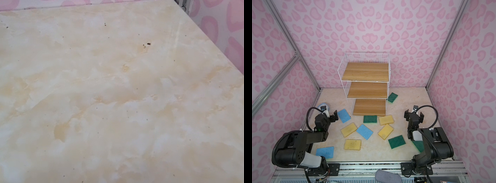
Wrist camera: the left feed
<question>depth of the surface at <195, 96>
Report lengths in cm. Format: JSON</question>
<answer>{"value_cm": 28.3}</answer>
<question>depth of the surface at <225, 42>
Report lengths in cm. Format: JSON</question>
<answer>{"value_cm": 39.9}</answer>
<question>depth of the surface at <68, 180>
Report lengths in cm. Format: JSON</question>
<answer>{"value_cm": 20.7}</answer>
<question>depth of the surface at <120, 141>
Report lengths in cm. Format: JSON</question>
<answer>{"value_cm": 23.6}</answer>
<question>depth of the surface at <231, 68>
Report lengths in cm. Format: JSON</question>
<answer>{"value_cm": 32.6}</answer>
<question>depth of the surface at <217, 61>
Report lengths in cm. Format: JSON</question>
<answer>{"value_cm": 33.5}</answer>
